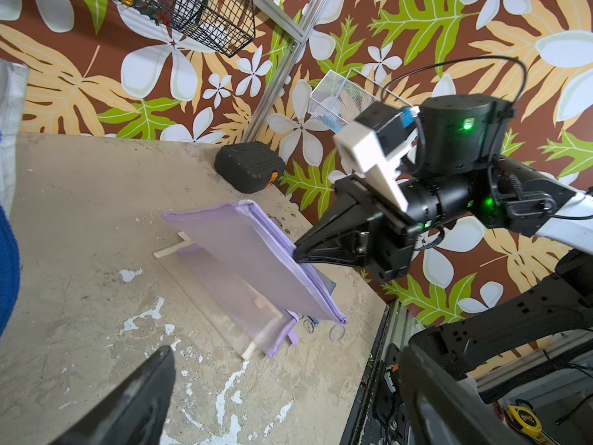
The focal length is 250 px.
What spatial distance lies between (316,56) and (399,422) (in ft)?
2.935

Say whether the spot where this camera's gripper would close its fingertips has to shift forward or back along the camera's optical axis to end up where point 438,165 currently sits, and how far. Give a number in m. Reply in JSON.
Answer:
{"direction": "forward", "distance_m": 0.154}

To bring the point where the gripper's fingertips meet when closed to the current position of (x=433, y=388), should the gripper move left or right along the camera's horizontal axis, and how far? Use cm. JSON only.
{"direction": "right", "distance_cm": 4.5}

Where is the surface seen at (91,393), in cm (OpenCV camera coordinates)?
(-21.8, 16.9, 25.8)

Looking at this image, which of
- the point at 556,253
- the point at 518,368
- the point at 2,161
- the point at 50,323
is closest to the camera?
the point at 2,161

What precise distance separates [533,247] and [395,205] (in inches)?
24.09

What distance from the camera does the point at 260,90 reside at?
83.2 centimetres

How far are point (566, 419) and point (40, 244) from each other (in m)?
1.149

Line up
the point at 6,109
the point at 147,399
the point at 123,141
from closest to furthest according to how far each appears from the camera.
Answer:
the point at 147,399 → the point at 6,109 → the point at 123,141

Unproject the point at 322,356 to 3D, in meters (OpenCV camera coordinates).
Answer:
(0.047, 0.236, 0.475)

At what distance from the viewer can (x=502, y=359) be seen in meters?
0.691

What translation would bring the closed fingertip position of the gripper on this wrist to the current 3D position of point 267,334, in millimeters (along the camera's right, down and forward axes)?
(-48, 133, 338)

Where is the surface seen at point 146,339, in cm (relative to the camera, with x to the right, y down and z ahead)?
(-19.7, 14.3, 32.1)

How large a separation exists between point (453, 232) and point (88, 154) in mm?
871

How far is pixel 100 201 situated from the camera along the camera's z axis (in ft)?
1.366

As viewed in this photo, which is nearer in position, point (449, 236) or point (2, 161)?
point (2, 161)

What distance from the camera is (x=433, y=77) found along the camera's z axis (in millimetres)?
643

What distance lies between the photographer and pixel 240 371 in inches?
14.42

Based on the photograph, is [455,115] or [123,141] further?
[123,141]

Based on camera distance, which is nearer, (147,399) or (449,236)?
(147,399)

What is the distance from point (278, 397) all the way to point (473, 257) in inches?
23.76

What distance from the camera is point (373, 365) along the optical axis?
540 mm

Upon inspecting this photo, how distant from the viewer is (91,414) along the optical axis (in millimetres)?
62

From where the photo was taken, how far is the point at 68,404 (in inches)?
9.57

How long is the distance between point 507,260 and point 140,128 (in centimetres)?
96.4

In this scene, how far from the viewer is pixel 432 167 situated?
25.4 centimetres

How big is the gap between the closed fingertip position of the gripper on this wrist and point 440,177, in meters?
0.239
